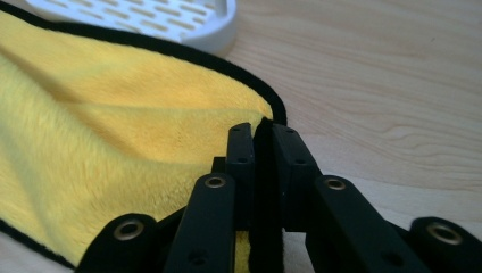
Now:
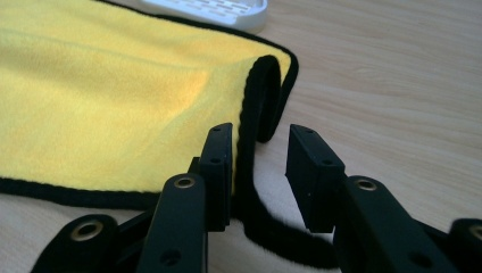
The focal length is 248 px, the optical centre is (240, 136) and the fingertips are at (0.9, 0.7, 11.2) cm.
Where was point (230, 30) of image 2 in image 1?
[180, 52]
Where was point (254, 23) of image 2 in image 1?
[216, 44]
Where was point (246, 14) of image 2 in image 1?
[201, 30]
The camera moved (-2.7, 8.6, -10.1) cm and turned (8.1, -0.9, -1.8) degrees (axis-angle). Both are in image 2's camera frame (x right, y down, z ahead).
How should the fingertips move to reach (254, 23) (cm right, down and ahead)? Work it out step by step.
In image 1: (216, 44)
Lens distortion: small
Without the rotation = (216, 44) rotated by (-8.1, 0.9, 1.8) degrees = (223, 82)
Parallax in y = 82 − 23 = 59 px
Pixels from centre = 82 − 136 = -54 px
Depth = (focal length × move down − pixels from centre × move ahead) ÷ parallax = (248 × 8.6 − (-54) × (-10.1)) ÷ 59 = (2132.8 − 545.4) ÷ 59 = 1587.4 ÷ 59 = 26.9 cm
Right of the camera = (x − centre x) × depth ÷ focal length = (254 − 240) × 26.9 ÷ 248 = 1.5 cm
Down from the camera = (y − centre y) × depth ÷ focal length = (23 − 136) × 26.9 ÷ 248 = -12.3 cm
Offset = (right, down, depth) − fingertips = (1.5, -12.3, 26.9) − (0.9, 0.7, 11.2) = (0.6, -13.0, 15.7) cm
Between the fingers? no
